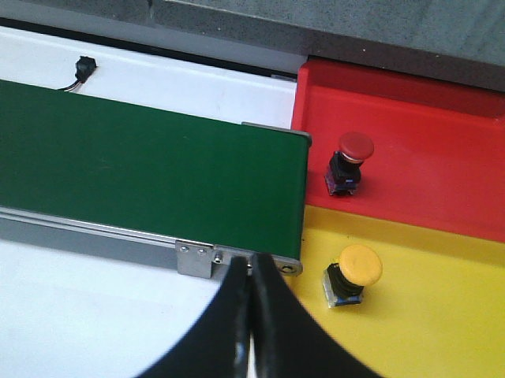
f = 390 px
Operator: The red tray at x=434, y=173 — left of the gripper or not?
Robot: Nope
Operator: Relative move from jaws to the yellow tray at x=430, y=320? No need to be exact.
Robot: Right: 173 millimeters, down: 195 millimeters, forward: 217 millimeters
Operator: tcp to the yellow button at x=360, y=263 along the approach axis, how far
No need to be exact.
Robot: 193 millimeters
Operator: If the hand keeps moving straight where it points, how far until the fingertips are level with the red button at x=357, y=145? No need to be exact.
Robot: 300 millimeters
Operator: Measured only along the gripper's pointing direction, how far away from the fingertips is the red tray at x=434, y=173? No need to be exact.
Robot: 374 millimeters
Operator: What's the lateral misalignment of the yellow button at x=360, y=263 relative to the jaws? No need to be exact.
Robot: Right: 91 millimeters
